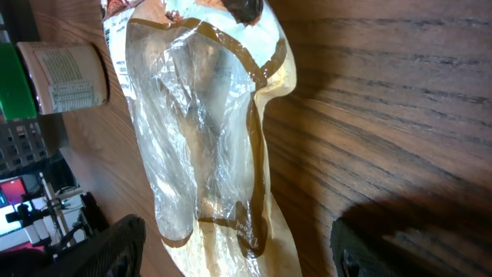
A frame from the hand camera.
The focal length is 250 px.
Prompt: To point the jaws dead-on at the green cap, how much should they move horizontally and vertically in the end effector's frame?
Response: 19.7 cm left and 0.6 cm up

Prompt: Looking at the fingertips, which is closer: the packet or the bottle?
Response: The packet

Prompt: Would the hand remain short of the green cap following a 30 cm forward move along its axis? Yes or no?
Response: No

